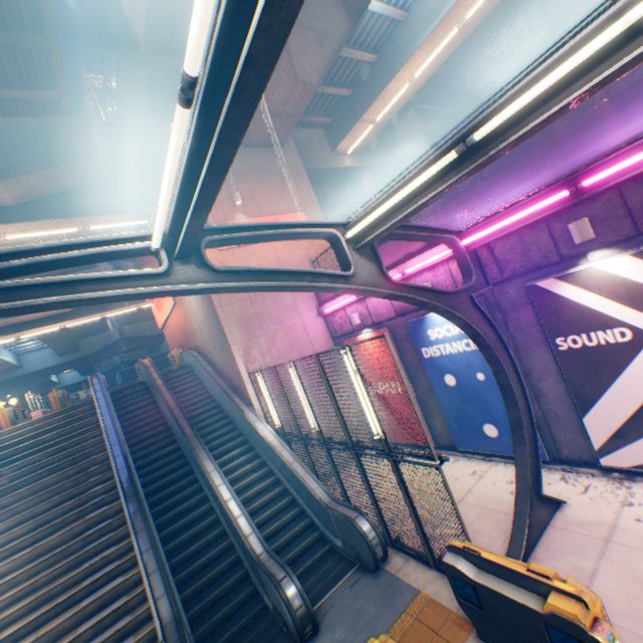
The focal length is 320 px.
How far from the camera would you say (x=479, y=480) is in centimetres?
863

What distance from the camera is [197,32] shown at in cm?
158

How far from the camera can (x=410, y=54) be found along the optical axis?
12.4 m

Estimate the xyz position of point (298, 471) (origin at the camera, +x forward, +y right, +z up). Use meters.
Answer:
(9.10, -0.64, -4.25)

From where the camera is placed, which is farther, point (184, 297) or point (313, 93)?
point (184, 297)

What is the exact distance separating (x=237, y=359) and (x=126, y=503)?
5.16 meters

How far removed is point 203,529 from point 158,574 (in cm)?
198

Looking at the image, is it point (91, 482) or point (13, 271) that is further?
point (91, 482)

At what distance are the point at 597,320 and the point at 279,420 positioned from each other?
8.70 meters

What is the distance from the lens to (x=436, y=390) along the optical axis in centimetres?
1011

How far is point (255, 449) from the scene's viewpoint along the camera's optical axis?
10961mm

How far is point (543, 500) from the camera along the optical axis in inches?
260

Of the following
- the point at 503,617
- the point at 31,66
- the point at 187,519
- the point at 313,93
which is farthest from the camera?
the point at 313,93

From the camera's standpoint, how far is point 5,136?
9930 mm

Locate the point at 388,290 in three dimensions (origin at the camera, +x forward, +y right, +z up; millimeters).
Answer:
(5574, 1158, 531)

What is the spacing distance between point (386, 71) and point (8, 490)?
64.9 ft

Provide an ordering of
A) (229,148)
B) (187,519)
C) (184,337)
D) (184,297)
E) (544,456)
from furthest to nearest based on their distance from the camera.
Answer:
1. (184,337)
2. (184,297)
3. (187,519)
4. (544,456)
5. (229,148)

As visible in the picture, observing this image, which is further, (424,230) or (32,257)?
(424,230)

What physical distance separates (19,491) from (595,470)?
1500 cm

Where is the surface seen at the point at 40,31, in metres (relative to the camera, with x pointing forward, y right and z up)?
(8.73, -7.62, 7.87)

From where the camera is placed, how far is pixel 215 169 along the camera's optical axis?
8.07ft

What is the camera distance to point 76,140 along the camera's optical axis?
10930 millimetres

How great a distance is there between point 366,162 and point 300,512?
57.6 feet
